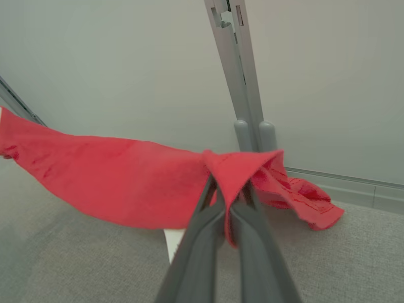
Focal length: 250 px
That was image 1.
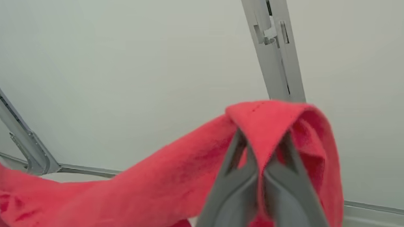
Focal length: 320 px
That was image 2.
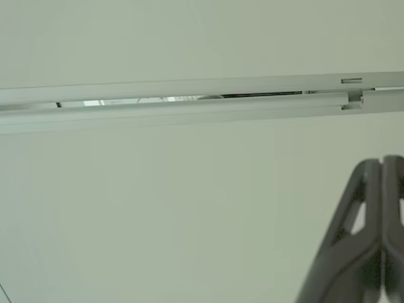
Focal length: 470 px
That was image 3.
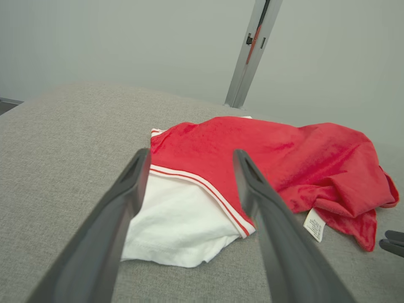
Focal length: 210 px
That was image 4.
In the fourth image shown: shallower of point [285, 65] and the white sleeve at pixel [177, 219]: white sleeve at pixel [177, 219]
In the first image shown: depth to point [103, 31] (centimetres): 64.7
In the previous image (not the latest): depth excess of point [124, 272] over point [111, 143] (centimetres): 17.5
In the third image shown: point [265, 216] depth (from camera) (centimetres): 95.6
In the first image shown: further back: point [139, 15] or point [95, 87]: point [95, 87]
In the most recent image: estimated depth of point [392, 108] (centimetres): 83.9
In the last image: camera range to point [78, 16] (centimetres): 64.6
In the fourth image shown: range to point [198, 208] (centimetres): 21.7
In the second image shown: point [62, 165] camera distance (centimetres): 134.4
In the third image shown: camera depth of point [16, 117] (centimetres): 93.5
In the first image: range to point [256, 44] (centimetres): 48.5
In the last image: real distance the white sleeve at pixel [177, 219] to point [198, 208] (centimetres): 2.6
